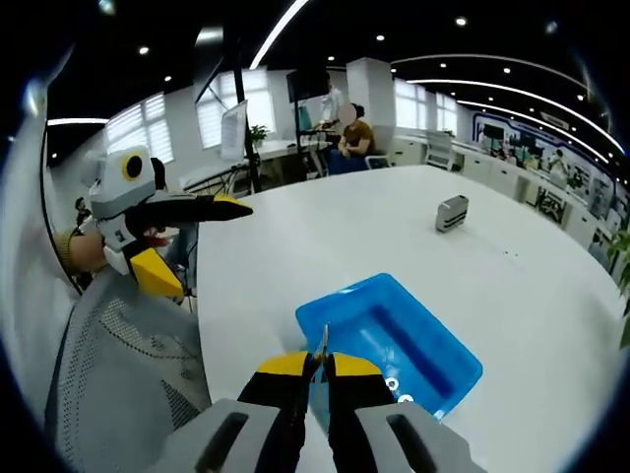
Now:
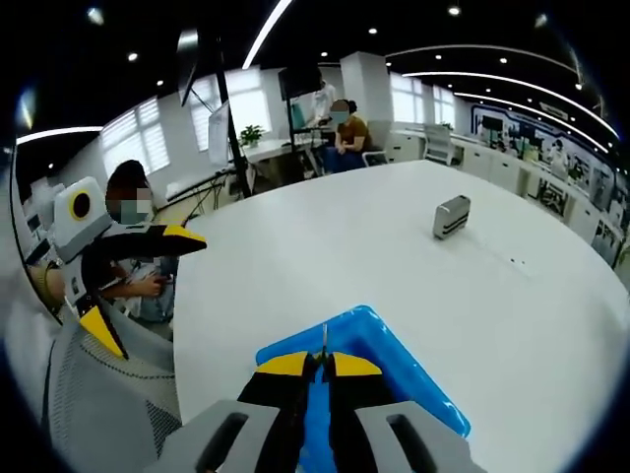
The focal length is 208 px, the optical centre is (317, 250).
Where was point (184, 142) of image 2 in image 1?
[189, 139]
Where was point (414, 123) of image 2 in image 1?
[417, 129]
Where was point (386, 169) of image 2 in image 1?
[389, 172]
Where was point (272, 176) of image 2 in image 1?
[275, 176]
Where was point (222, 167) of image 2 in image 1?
[238, 161]
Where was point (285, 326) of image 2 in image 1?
[309, 299]
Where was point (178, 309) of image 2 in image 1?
[199, 287]
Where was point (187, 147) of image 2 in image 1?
[191, 144]
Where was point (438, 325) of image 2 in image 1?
[442, 300]
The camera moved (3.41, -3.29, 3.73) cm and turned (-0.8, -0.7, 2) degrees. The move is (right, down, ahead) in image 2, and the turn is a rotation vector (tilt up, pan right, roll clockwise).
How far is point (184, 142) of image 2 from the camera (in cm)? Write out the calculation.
Same point in image 1: (189, 139)
Lens distortion: too large to triangulate
Estimated depth ≈ 285.6 cm
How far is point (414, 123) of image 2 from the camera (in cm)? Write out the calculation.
Same point in image 1: (417, 129)
Lens distortion: too large to triangulate
Estimated depth ≈ 414.3 cm
